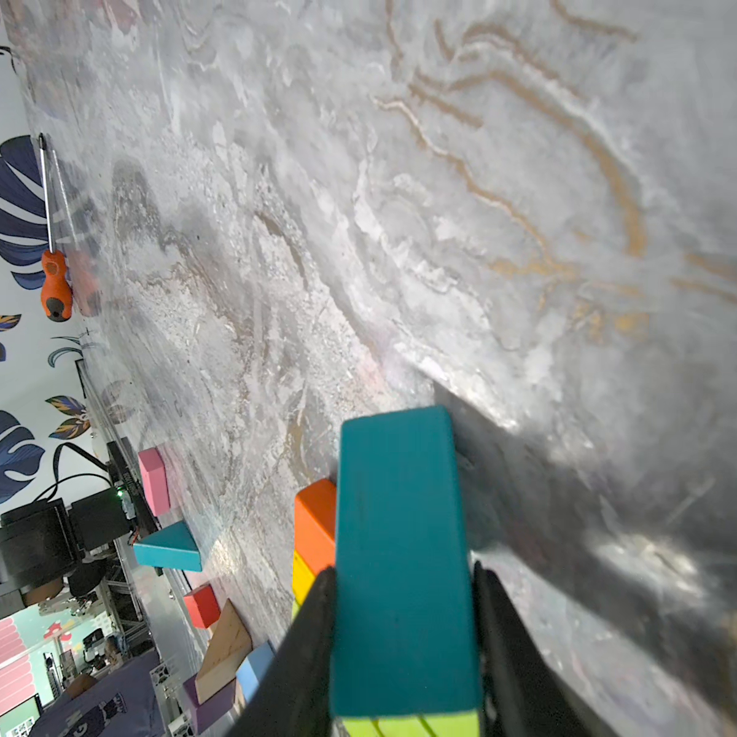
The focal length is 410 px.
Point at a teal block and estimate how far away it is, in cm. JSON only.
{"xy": [405, 635], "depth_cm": 8.0}
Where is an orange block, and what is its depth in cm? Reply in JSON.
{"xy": [315, 510], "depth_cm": 14.5}
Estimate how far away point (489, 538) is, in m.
0.105
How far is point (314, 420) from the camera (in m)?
0.155
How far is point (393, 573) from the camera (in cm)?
8.6
